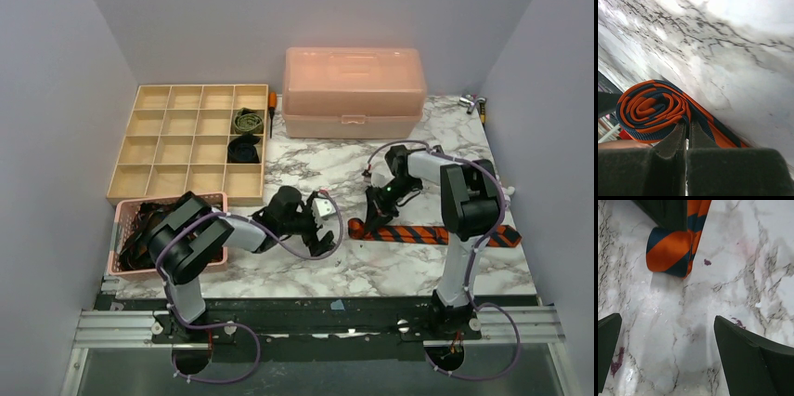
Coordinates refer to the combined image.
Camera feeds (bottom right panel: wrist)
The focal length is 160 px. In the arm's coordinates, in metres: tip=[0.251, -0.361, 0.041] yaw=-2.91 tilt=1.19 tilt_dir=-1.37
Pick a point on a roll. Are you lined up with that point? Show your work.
Roll: at (669, 250)
Going straight down, the gripper lands at: (665, 324)
Offset right in the image ≈ 0.004 m
Offset up in the image ≈ 0.059 m
Image right, in the arm's axes = (cos(yaw), sin(yaw)) = (cos(-2.91), sin(-2.91)) = (-0.973, -0.230)
Image up, in the arm's axes = (-sin(yaw), cos(yaw)) = (0.230, -0.973)
Move = offset right × image right + offset up × image up = 0.004 × (-0.973, -0.230) + 0.059 × (0.230, -0.973) = (0.010, -0.058) m
New position = tip + move = (0.251, -0.361) + (0.010, -0.058) = (0.261, -0.419) m
Length of the move = √(0.010² + (-0.058)²) = 0.059 m
Lined up (within 0.02 m)? 0.059 ≥ 0.02, so no
